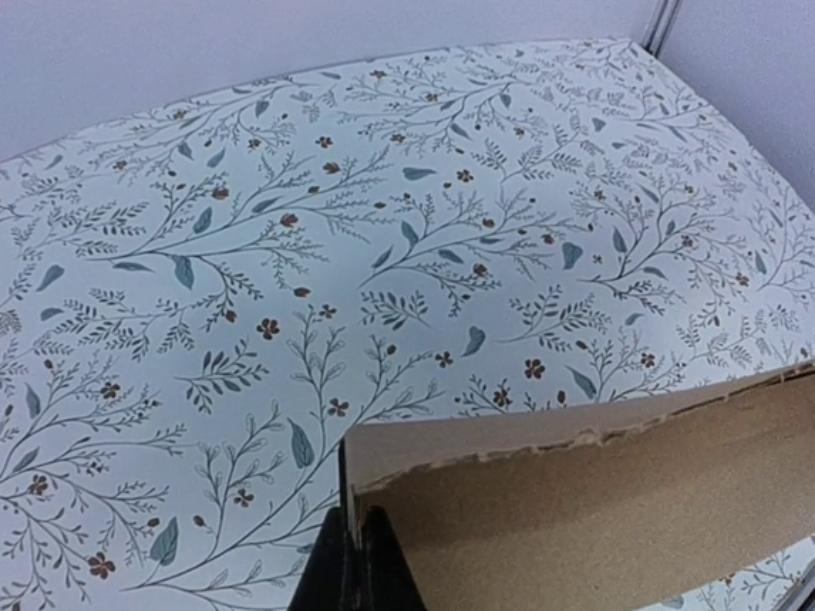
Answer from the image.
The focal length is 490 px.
Input: How far does the cardboard @ (589, 513) sit from the gripper fingertips? Tell me briefly.
Output: 6.6 centimetres.
